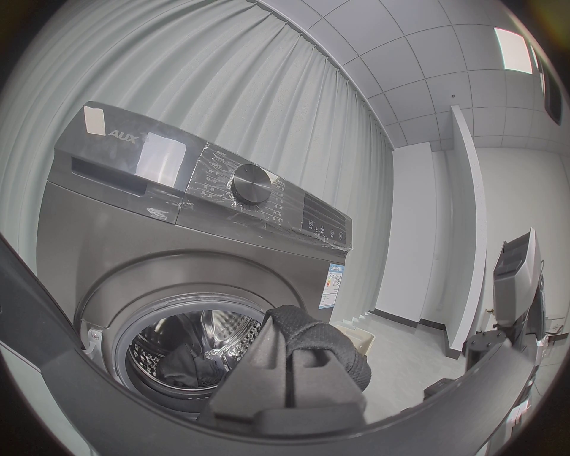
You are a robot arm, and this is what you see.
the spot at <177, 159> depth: 0.16m.
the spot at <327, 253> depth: 0.33m.
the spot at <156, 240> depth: 0.15m.
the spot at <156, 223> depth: 0.15m.
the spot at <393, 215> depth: 2.16m.
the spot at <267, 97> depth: 0.82m.
